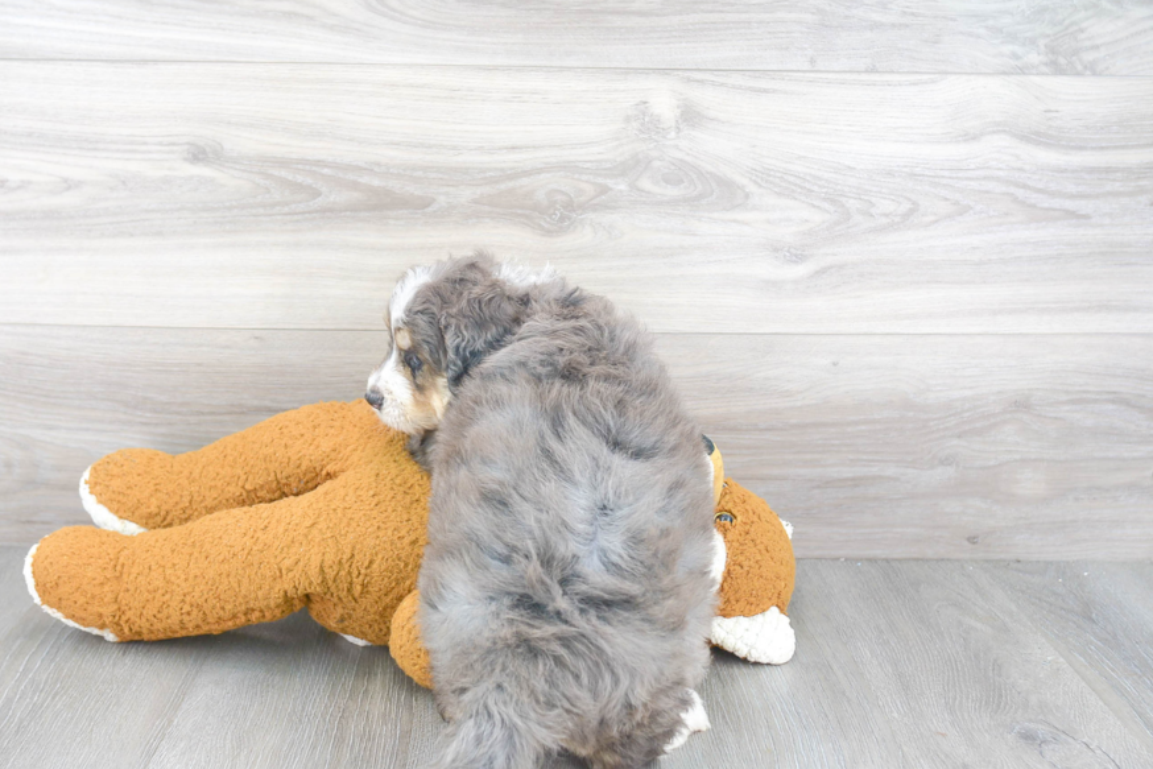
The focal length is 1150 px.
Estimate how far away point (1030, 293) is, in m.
1.030
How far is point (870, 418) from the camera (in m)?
1.061
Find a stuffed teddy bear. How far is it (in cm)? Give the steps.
Position in the image: (319, 542)
Edge pixels: (45, 537), (789, 563)
Size in pixels = √((789 - 45)² + (563 - 537)²) = 744 px
Real size ≈ 58.0 cm
Depth = focal length · real size / size in pixels = 1150 · 58.0 / 744 = 89.7 cm
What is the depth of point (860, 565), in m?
1.101
